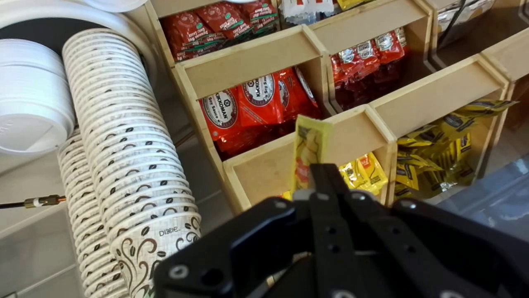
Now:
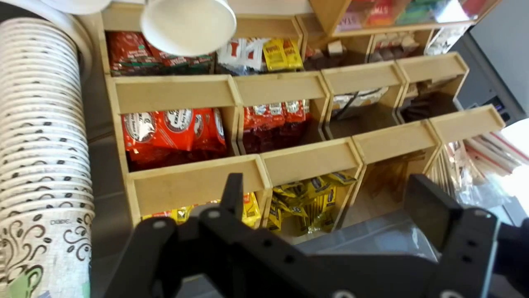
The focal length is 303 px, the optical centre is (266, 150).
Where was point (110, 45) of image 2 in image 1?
[168, 35]
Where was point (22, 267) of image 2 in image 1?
[144, 288]
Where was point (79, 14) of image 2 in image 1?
[130, 10]
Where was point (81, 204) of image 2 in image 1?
[184, 208]
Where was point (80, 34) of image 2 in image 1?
[136, 32]
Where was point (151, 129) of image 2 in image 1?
[233, 110]
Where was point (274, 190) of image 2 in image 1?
[400, 143]
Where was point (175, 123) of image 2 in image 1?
[258, 96]
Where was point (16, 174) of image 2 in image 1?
[113, 189]
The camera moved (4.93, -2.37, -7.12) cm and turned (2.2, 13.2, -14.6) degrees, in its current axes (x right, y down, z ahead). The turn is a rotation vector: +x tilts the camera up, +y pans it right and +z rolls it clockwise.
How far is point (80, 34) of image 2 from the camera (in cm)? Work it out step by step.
Same point in image 1: (136, 32)
Lens distortion: small
Without the rotation = (136, 32) rotated by (-2.2, -13.2, 14.6) degrees = (85, -10)
Parallax in y = -10 - 34 = -44 px
Pixels from centre = -10 - 150 = -160 px
Depth = (focal length × move down - pixels from centre × move ahead) / parallax = (303 × (-2.37) - (-160) × (-7.12)) / (-44) = (-718.11 - 1139.2) / (-44) = -1857.31 / (-44) = 42.2 cm
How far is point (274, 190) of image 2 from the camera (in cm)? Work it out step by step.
Same point in image 1: (400, 143)
Lens distortion: small
Without the rotation = (400, 143) rotated by (-2.2, -13.2, 14.6) degrees = (320, 178)
Parallax in x = 320 - 274 = 46 px
Pixels from centre = 320 - 266 = 54 px
Depth = (focal length × move right - pixels from centre × move ahead) / parallax = (303 × 4.93 - 54 × (-7.12)) / 46 = (1493.79 - (-384.48)) / 46 = 1878.27 / 46 = 40.8 cm
